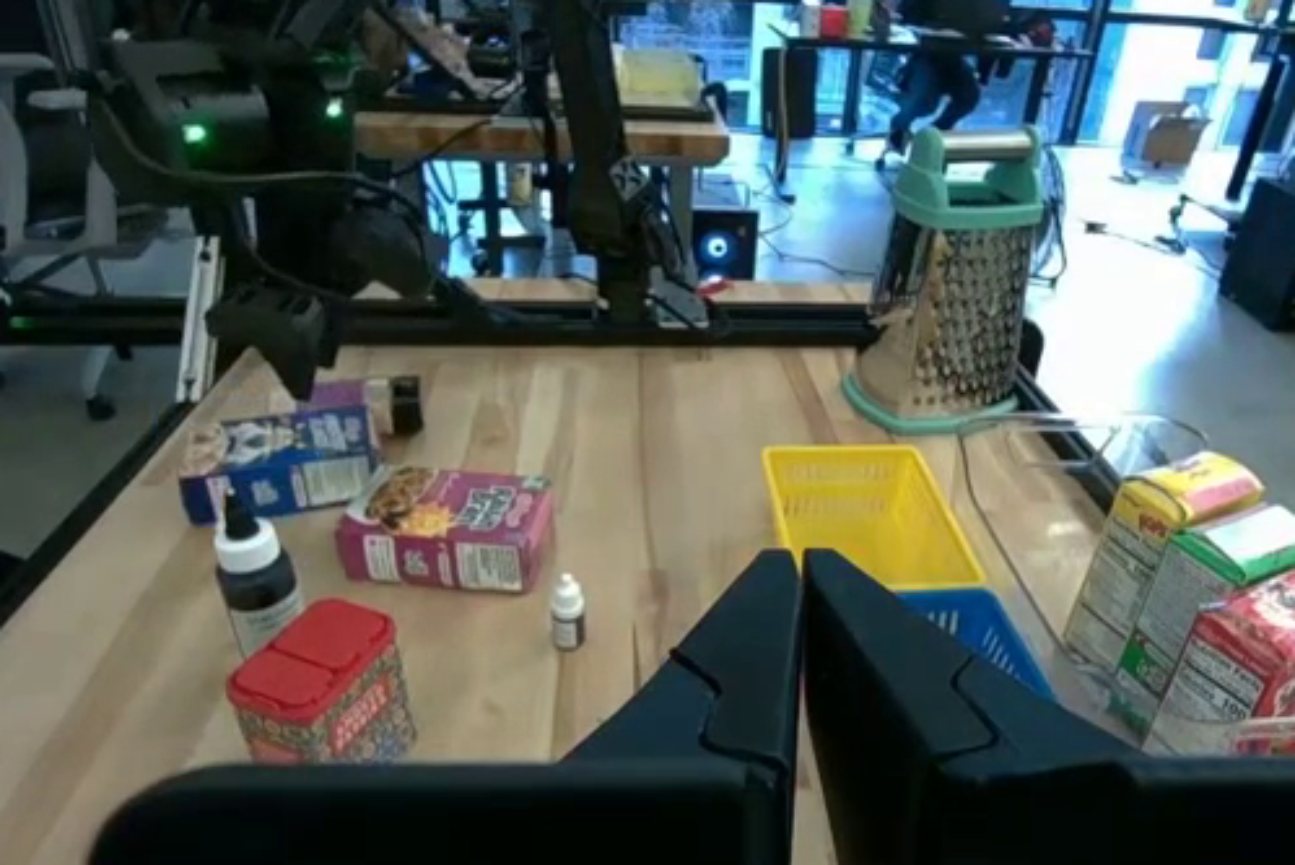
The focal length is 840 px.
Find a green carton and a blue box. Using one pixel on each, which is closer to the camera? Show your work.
Green carton: at (1254, 544), depth: about 39.4 cm
Blue box: at (299, 458), depth: about 56.5 cm
Compare the depths: 39.4 < 56.5
Closer: green carton
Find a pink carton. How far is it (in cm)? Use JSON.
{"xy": [442, 528], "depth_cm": 51.6}
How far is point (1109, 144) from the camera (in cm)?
471.2
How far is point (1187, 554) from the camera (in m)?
0.40
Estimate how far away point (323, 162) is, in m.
0.47
